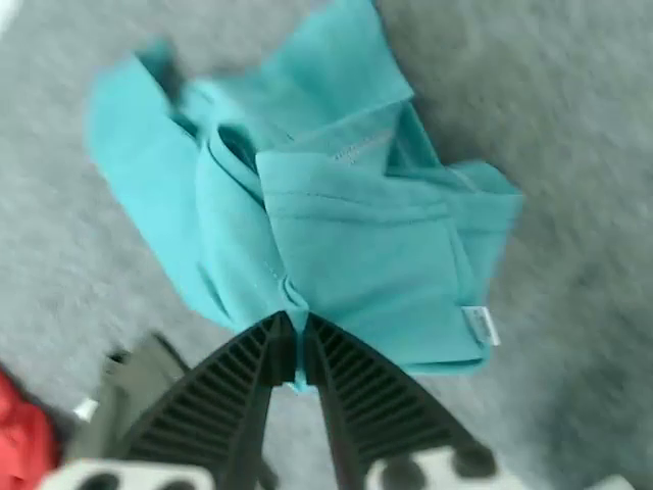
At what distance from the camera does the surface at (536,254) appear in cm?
25.0 centimeters, roughly.
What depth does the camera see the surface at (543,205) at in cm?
24.7 centimeters or so.
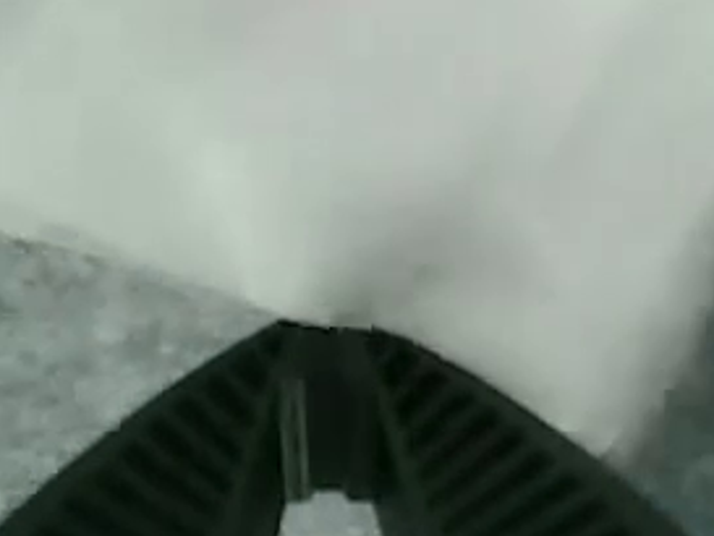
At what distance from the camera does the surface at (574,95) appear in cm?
14.0 centimeters, roughly.
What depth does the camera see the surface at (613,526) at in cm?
9.7 centimeters or so.
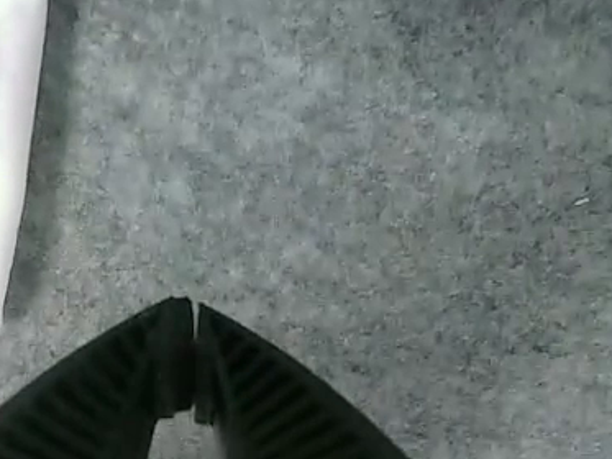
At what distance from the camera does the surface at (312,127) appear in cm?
19.7 centimeters, roughly.
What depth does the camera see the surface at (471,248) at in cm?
21.6 centimeters or so.
